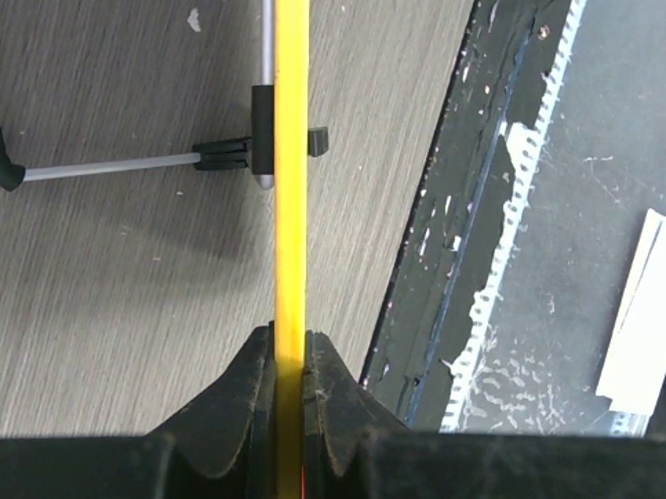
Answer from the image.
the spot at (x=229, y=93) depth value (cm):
30.4
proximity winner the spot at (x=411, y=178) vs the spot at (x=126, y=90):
spot at (x=126, y=90)
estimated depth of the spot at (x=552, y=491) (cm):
3.2
